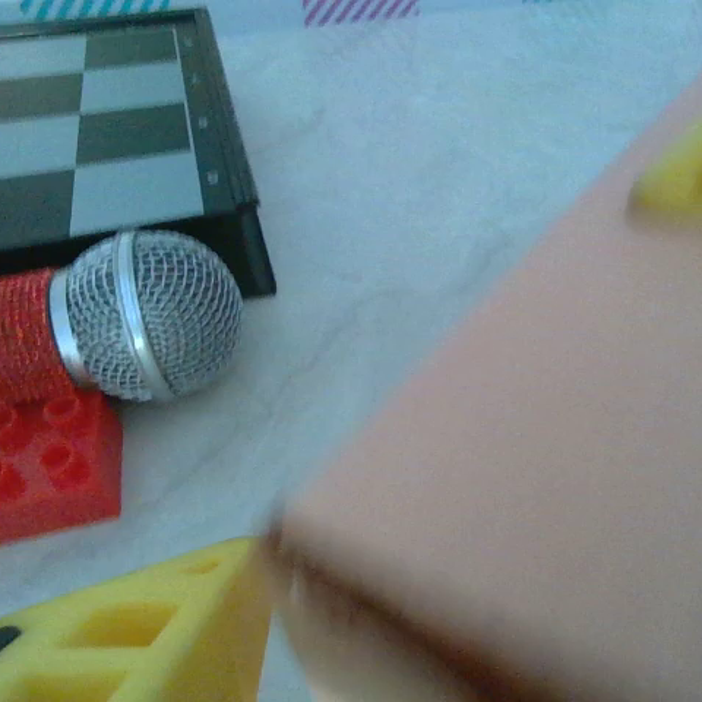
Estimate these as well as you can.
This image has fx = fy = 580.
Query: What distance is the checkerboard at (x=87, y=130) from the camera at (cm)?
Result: 21.6
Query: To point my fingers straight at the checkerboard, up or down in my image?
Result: up
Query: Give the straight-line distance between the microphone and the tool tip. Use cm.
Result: 9.9
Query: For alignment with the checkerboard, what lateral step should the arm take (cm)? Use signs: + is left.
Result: 12.0
